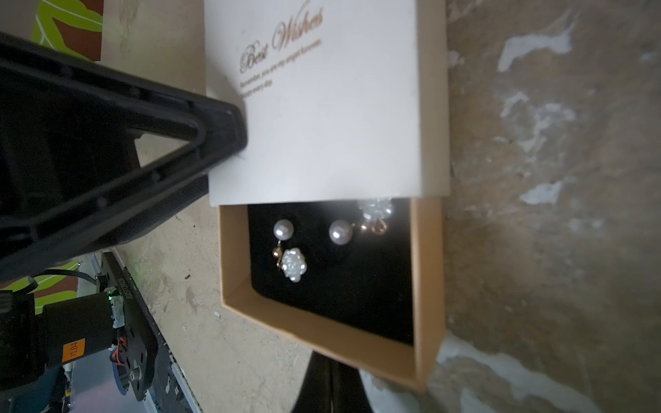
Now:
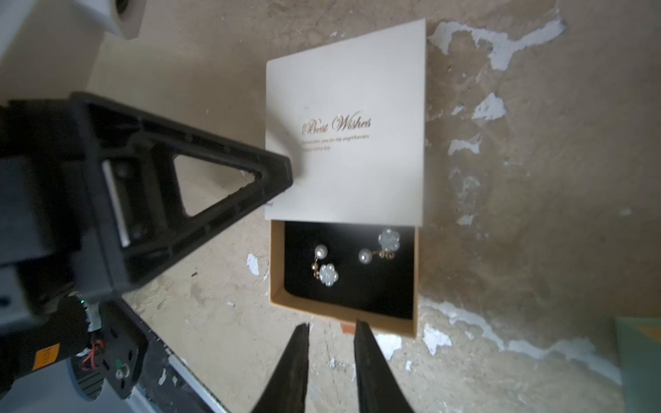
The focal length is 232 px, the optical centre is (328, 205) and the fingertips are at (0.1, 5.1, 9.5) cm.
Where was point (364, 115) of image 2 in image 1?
[312, 6]
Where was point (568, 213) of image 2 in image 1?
out of view
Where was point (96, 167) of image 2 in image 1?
out of view
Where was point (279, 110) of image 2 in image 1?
[215, 49]
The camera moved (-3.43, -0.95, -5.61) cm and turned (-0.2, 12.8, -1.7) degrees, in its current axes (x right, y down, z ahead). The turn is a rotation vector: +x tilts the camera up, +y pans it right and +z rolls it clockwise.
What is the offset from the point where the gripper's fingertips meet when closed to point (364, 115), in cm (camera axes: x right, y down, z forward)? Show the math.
Same point in image 1: (312, 6)
Lens distortion: small
With the camera's turn undone = (312, 6) rotated by (0.2, -12.8, 1.7) degrees = (264, -4)
Disparity in y = -4 − 115 = -119 px
Pixels from centre = -4 − 205 = -209 px
Depth = (focal length × move down − pixels from centre × move ahead) / disparity = (232 × (-0.95) − (-209) × (-5.61)) / (-119) = (-220.4 − 1172.49) / (-119) = -1392.89 / (-119) = 11.7 cm
Right of the camera ≈ 1.8 cm
Down from the camera ≈ -4.3 cm
From the fingertips = (right, down, depth) − fingertips = (1.8, -4.3, 11.7) − (0.1, 5.1, 9.5) = (1.7, -9.4, 2.2) cm
Between the fingers? no
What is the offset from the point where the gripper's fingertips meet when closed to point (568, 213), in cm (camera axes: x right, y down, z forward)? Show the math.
Same point in image 1: out of view, so can't triangulate
Depth by eye ≈ 11.6 cm
Right of the camera = (x − centre x) × depth / focal length = (568 − 328) × 11.6 / 232 = 12.0 cm
Down from the camera = (y − centre y) × depth / focal length = (213 − 205) × 11.6 / 232 = 0.4 cm
From the fingertips = (right, down, depth) − fingertips = (12.0, 0.4, 11.6) − (0.1, 5.1, 9.5) = (11.9, -4.7, 2.1) cm
Between the fingers? no
